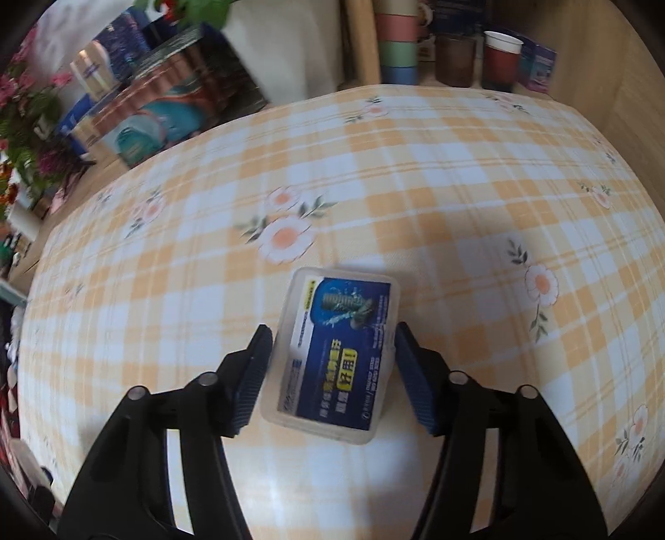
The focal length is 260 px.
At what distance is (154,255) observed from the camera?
0.19m

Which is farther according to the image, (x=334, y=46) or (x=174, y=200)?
(x=334, y=46)

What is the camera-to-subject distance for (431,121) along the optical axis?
0.715 ft

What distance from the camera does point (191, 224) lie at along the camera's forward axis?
0.650ft

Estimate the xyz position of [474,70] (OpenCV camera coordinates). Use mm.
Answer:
(235, -327, 283)

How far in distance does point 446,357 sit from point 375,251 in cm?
7.6

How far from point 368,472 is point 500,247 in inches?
6.14

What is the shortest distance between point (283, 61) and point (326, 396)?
35.5 centimetres

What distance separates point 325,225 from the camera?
172 mm

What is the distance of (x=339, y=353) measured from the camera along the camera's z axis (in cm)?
10.4

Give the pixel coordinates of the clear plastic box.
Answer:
[332, 357]

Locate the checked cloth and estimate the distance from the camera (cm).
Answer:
(415, 187), 17.7 cm

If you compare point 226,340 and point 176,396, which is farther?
point 226,340

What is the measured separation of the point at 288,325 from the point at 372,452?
7.8 cm

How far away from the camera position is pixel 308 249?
0.17m

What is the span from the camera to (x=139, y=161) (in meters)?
0.31

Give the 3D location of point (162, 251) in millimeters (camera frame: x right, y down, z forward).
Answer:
(-151, -14, 190)

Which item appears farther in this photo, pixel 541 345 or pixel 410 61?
pixel 410 61

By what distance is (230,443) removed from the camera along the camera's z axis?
0.11 meters
